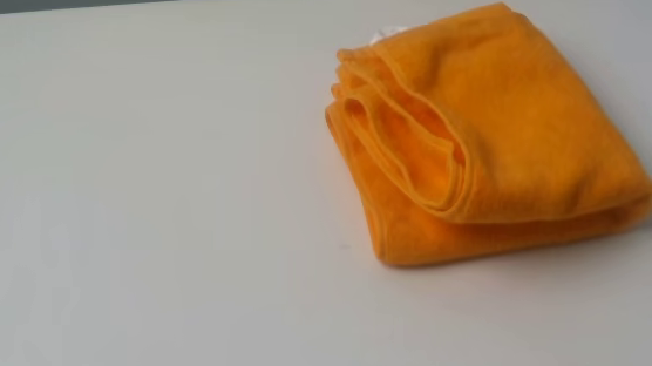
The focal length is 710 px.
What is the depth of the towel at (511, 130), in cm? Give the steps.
Actual size ≈ 16.6 cm
Opposite edges: (353, 180), (598, 103)
Size in the image = √((598 - 353)² + (180 - 103)²) = 257 px
Distance = focal length × actual size / size in the image = 710 × 16.6 / 257 = 45.9 cm
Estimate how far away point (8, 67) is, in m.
0.608
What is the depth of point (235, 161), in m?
0.529
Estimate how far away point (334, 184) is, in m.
0.511
